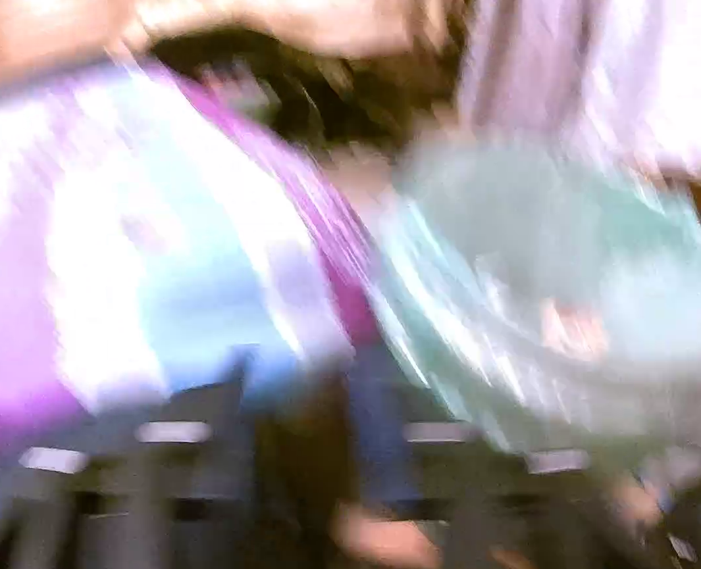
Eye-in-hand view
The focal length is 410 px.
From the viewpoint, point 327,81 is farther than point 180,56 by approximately 0.7 ft.
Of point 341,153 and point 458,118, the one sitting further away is point 341,153.
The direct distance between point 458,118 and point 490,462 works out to 4.5 ft.
